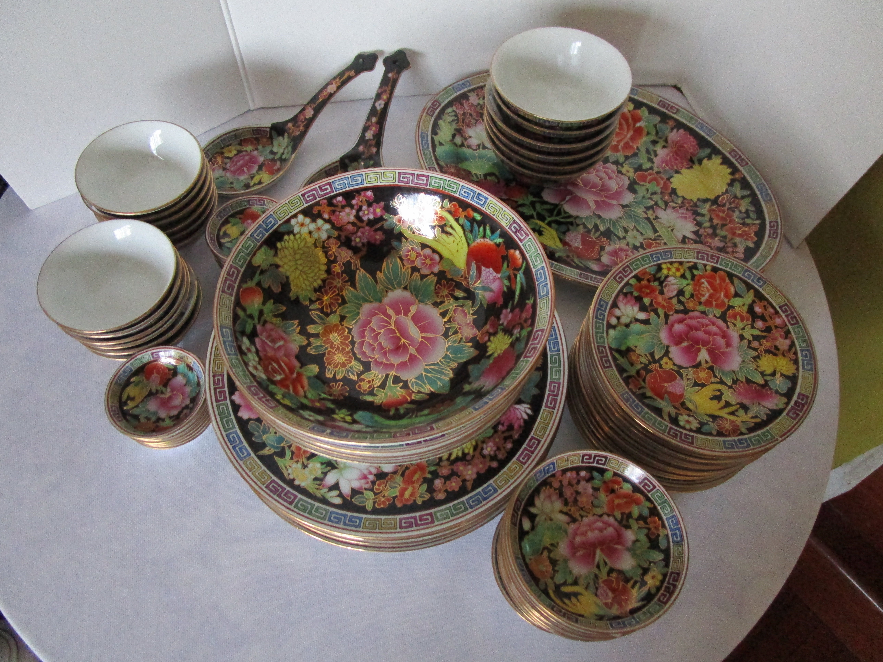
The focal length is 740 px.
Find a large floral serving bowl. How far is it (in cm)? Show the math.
Pixel: (383, 309)
Endpoints: (216, 330), (550, 285)
Apparent span = sqrt((550 - 216)**2 + (330 - 285)**2) = 337 px
Actual span ~ 24.2 cm
Distance = focal length * actual span / apparent span = 740 * 24.2 / 337 = 53.1 cm
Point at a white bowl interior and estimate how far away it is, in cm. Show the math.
Pixel: (106, 274)
Endpoints: (41, 303), (173, 246)
Apparent span = sqrt((173 - 41)**2 + (303 - 246)**2) = 144 px
Actual span ~ 10.9 cm
Distance = focal length * actual span / apparent span = 740 * 10.9 / 144 = 56.0 cm
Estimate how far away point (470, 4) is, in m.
0.662
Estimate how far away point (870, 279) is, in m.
0.701
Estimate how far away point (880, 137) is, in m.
0.567
